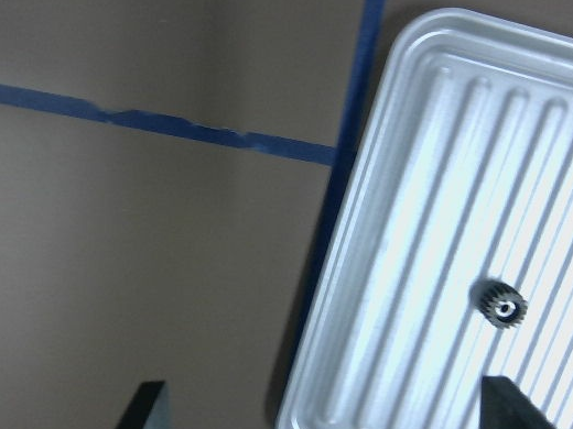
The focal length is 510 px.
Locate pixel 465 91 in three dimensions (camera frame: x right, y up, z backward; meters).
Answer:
(0.089, 0.061, -0.255)

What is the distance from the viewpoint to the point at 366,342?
284 millimetres

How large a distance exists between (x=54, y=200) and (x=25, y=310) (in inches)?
2.64

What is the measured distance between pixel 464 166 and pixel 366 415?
0.490 feet

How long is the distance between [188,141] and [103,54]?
6.1 centimetres

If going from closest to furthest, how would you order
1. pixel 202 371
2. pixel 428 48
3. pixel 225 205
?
1. pixel 428 48
2. pixel 225 205
3. pixel 202 371

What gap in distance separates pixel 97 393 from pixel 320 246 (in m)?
0.16

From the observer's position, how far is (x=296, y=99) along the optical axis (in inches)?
10.21

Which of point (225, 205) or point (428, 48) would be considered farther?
point (225, 205)

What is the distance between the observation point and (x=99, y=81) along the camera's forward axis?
260 millimetres

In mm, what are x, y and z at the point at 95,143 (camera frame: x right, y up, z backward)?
(-100, 37, -267)

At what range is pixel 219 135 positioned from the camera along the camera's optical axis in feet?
0.87

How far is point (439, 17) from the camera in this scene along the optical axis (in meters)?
0.24

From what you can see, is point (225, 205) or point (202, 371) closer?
point (225, 205)

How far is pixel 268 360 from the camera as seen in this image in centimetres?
29.0

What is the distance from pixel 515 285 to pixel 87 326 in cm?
23.6

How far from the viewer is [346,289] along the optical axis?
10.93 inches

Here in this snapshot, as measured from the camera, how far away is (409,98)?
25.6cm

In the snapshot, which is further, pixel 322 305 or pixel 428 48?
pixel 322 305

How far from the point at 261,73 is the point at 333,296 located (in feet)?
0.41

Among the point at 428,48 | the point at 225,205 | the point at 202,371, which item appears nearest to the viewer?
the point at 428,48

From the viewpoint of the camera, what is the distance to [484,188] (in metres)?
0.27

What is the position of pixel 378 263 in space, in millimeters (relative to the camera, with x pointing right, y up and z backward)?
(49, -26, -274)
